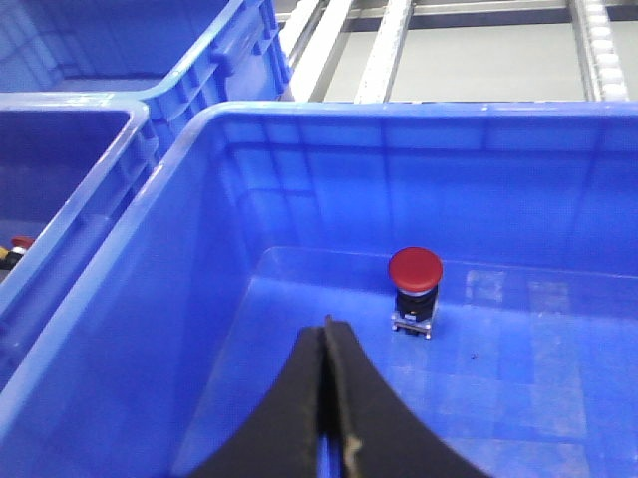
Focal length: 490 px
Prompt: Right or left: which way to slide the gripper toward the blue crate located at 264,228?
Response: Left for the blue crate located at 264,228.

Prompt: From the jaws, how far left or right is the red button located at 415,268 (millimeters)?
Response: It comes to 68 millimeters right.

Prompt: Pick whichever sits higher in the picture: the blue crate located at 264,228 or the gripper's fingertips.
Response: The blue crate located at 264,228 is higher in the picture.

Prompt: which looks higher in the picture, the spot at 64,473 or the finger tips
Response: In the picture, the finger tips appear higher than the spot at 64,473.

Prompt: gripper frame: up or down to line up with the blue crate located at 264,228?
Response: Move the gripper down.

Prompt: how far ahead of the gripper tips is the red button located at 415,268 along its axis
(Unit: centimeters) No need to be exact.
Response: Estimated 22 centimeters.

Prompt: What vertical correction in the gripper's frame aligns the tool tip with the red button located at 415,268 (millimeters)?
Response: It's 78 millimeters down in the gripper's frame.

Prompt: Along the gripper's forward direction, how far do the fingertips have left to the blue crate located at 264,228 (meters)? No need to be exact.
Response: That'd be 0.33 meters.

